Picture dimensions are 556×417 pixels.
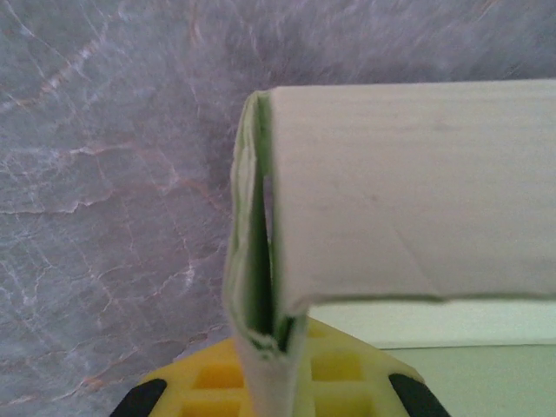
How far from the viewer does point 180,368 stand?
68 millimetres

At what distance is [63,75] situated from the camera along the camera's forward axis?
12.1 cm

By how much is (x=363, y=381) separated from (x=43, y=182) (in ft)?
0.46

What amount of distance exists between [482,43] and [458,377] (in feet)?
0.38

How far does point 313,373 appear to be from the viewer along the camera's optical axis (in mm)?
70

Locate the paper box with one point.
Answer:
(408, 191)

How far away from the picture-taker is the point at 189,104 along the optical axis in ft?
0.41

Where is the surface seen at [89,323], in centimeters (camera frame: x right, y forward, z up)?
(-9.0, 16.5, -5.5)

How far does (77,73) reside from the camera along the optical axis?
12.0 centimetres

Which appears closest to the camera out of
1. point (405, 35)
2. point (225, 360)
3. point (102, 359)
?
point (225, 360)

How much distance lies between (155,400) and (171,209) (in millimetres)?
93

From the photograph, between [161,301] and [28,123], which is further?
[161,301]

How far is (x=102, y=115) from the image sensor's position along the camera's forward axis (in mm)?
126

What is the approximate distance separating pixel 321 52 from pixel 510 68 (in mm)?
69

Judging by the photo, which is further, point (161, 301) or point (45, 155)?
point (161, 301)

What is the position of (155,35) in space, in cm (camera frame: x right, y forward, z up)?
(-4.0, 11.6, 6.0)

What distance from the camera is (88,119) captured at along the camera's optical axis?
0.416 ft

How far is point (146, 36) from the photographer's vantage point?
116mm
